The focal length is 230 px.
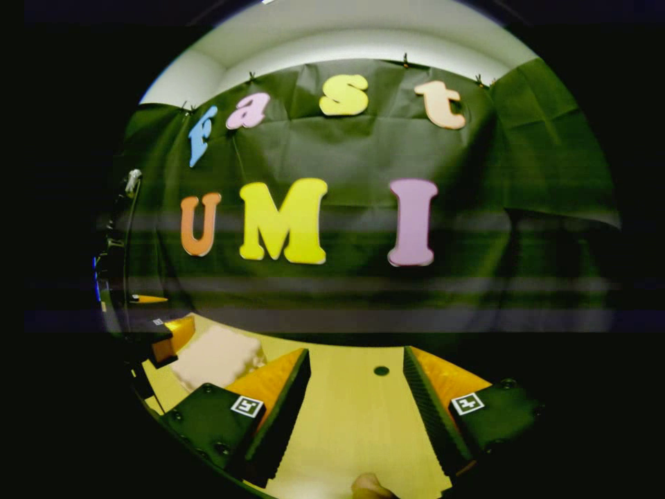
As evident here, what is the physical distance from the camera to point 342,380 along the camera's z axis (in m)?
0.605

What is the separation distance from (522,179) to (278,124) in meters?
1.027

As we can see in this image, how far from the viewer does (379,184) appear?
0.735m

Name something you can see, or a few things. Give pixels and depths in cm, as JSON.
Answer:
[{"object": "table", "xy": [343, 429], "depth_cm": 39.1}]

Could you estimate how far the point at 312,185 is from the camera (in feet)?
2.520

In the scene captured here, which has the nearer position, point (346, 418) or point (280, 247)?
point (346, 418)

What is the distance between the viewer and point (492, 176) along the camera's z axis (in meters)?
0.706

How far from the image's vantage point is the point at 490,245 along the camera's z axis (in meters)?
0.728

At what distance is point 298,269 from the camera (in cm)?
81.2

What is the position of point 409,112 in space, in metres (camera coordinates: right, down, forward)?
(0.274, -0.607, 0.691)

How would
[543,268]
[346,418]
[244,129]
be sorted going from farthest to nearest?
[244,129]
[543,268]
[346,418]

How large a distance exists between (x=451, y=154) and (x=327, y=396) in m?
1.003

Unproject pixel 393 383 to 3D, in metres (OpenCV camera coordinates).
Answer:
(0.183, 0.475, 0.580)

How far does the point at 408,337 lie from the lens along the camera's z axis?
30.97 inches

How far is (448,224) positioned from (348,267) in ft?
1.303

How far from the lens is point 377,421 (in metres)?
0.414

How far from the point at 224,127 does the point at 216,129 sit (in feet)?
0.178

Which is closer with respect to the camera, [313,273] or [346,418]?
[346,418]
